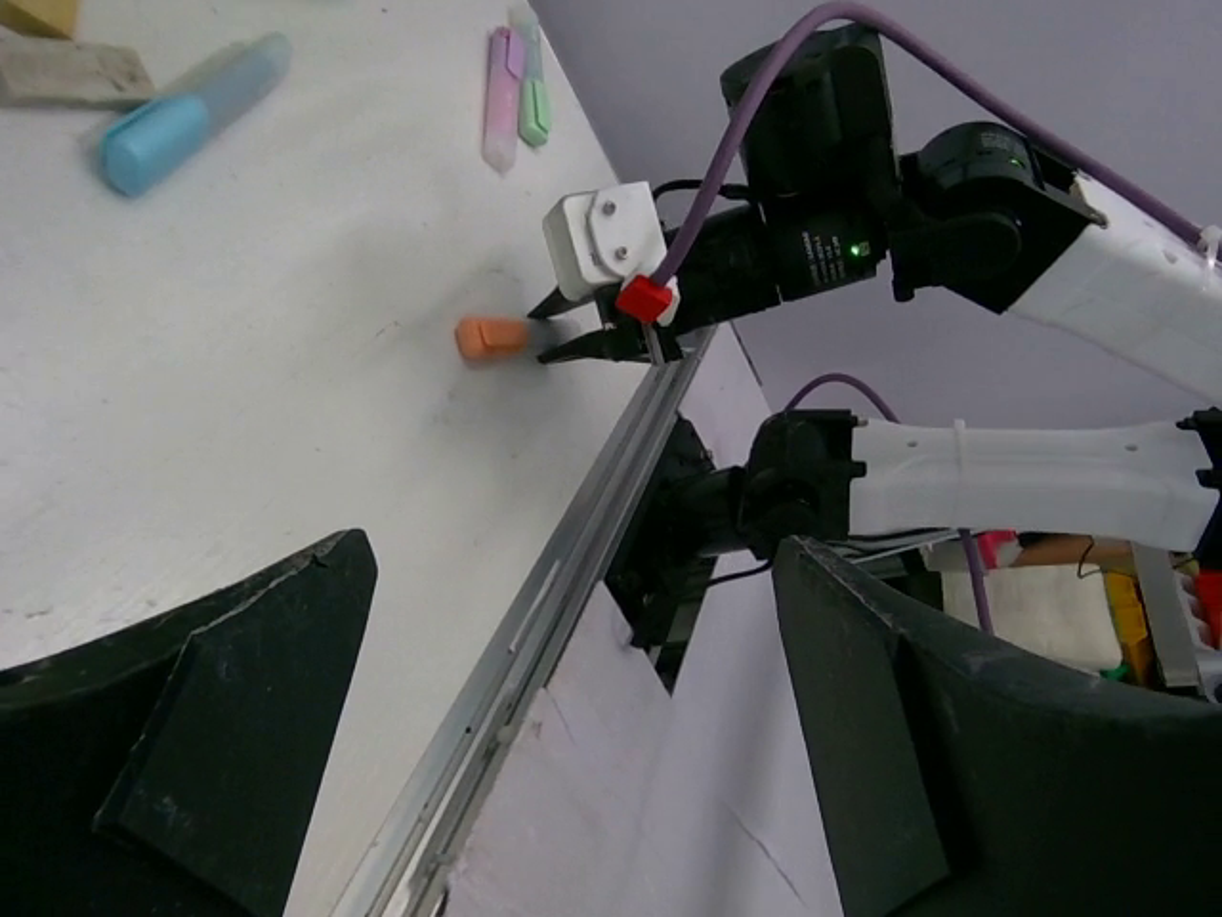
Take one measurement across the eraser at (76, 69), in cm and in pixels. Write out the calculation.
True size ≈ 2.3 cm
Opposite edges: (76, 105), (77, 44)
Size in pixels = √((77 − 76)² + (105 − 44)²) = 61 px
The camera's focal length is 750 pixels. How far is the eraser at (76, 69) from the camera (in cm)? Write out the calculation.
Depth = focal length × true size / size in pixels = 750 × 2.3 / 61 = 28.3 cm
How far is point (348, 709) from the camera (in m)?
0.312
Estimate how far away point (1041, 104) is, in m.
0.575
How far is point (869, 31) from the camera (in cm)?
31.4
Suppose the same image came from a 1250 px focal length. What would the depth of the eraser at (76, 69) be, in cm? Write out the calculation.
Depth = focal length × true size / size in pixels = 1250 × 2.3 / 61 = 47.1 cm
